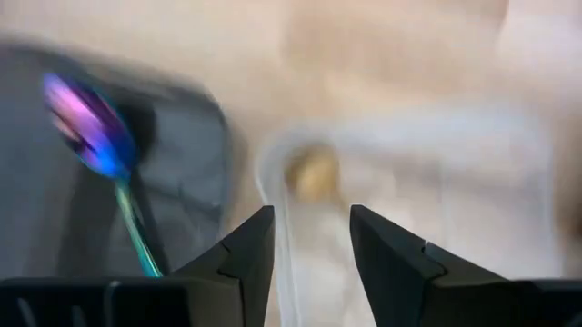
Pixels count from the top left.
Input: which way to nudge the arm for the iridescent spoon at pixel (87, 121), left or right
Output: Left.
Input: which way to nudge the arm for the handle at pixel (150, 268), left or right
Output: Left.
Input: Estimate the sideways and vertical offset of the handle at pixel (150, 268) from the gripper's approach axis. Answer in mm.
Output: 111 mm left; 89 mm down.
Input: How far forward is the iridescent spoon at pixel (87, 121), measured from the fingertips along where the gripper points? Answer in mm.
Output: About 81 mm.
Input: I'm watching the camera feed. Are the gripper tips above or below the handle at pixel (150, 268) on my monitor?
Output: Above.
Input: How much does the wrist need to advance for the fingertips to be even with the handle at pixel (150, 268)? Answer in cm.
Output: About 7.7 cm.
